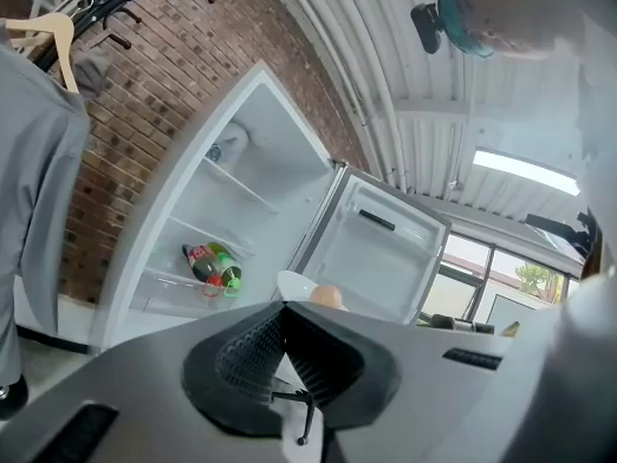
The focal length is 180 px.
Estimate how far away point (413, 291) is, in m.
0.503
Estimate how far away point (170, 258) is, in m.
0.682
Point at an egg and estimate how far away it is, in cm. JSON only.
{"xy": [326, 295], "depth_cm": 20.4}
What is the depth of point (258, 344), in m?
0.077
